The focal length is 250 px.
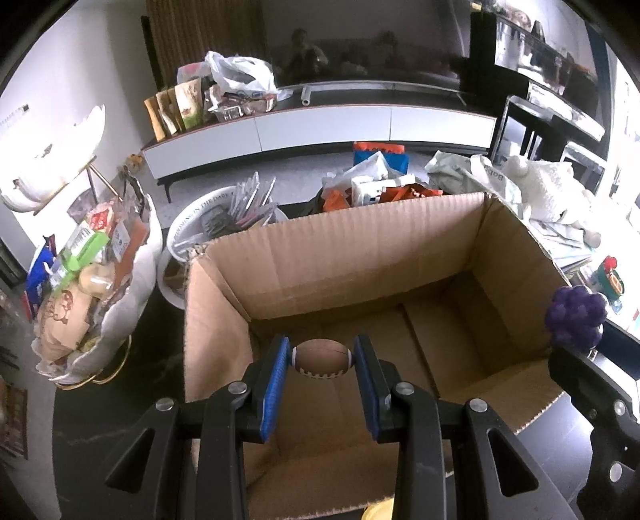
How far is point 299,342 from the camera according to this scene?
0.242 m

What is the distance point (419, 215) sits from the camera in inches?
6.07

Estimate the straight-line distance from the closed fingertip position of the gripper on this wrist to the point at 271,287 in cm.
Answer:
5.7

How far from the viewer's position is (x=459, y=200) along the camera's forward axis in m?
0.153

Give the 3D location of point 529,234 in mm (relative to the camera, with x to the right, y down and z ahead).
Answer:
(152, -32, 130)

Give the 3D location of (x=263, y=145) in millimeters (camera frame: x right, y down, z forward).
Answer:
(-281, -649, 1056)

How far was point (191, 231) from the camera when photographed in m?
0.306

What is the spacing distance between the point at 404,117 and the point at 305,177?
1.945 ft

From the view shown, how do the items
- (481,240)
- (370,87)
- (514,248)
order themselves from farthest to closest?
1. (370,87)
2. (481,240)
3. (514,248)

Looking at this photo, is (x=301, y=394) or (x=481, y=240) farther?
(x=301, y=394)

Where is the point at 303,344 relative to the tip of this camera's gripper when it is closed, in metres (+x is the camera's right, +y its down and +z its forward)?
(-0.008, -0.003, -0.015)

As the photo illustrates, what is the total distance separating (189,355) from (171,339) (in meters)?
0.216

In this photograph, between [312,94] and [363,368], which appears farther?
[312,94]

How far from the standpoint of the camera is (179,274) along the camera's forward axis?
10.44 inches

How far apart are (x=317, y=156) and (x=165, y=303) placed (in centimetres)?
123.3

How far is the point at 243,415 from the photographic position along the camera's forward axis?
70 mm

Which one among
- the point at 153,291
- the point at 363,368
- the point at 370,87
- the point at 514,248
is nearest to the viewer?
the point at 363,368

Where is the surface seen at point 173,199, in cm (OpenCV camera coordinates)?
(-88.7, -47.2, 124.3)

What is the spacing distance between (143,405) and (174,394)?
5.5 centimetres

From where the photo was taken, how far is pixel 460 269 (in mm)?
194

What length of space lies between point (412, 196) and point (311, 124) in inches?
40.60

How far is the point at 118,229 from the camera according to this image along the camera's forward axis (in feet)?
0.693

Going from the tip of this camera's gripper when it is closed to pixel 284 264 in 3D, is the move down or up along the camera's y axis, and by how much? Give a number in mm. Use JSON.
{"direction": "up", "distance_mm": 44}

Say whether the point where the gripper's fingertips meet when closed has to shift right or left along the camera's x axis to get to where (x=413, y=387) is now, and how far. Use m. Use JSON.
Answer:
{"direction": "right", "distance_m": 0.033}

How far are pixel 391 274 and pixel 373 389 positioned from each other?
0.370ft

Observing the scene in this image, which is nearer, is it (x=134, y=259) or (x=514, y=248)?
(x=514, y=248)

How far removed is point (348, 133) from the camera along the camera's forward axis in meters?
1.042
